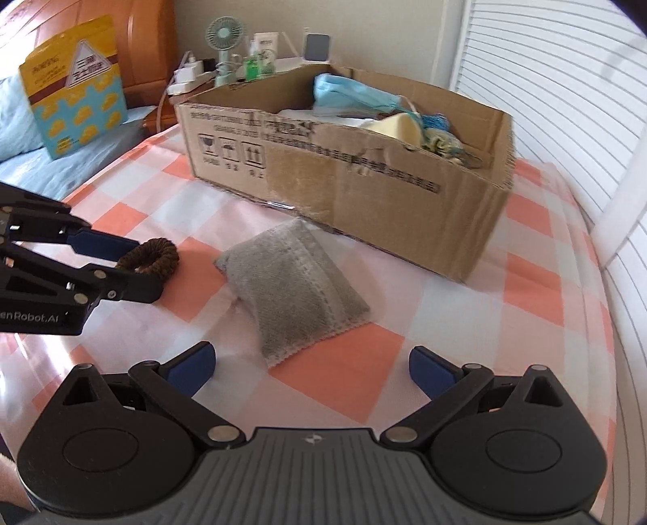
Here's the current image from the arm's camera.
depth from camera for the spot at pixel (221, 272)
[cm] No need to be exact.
Roughly 19 centimeters from the viewpoint.
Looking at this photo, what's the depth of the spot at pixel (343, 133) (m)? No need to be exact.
Roughly 0.15 meters from the viewpoint.
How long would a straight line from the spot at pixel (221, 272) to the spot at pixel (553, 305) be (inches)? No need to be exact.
9 inches or so.
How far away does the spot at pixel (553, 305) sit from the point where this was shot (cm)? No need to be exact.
17 centimeters, roughly.
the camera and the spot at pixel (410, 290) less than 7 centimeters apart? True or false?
false
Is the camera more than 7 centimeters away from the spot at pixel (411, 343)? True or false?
true
